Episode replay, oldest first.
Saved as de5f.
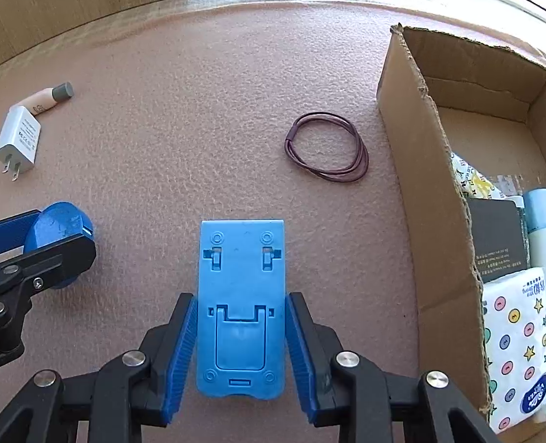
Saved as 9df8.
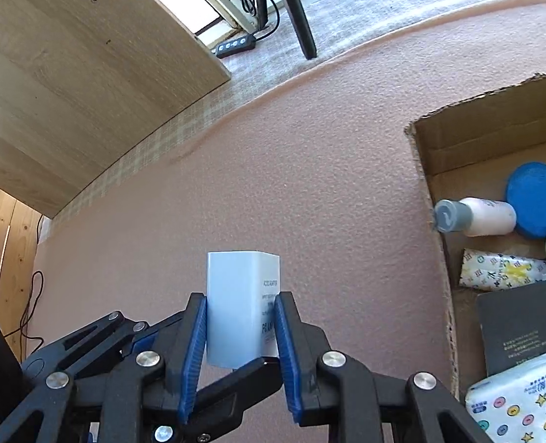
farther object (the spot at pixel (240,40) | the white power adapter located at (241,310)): The spot at pixel (240,40).
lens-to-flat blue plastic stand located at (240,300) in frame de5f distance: 12 cm.
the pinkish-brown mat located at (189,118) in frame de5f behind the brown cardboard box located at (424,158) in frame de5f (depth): 7 cm.
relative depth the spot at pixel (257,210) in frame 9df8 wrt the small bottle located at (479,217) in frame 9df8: 15 cm.
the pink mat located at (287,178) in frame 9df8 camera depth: 27 cm.
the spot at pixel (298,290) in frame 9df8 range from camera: 23 cm.
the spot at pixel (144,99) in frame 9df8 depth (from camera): 38 cm.
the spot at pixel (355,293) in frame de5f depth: 15 cm.
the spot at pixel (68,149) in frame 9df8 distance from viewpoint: 43 cm.
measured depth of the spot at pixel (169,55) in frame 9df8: 33 cm.
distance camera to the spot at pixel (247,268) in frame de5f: 12 cm.
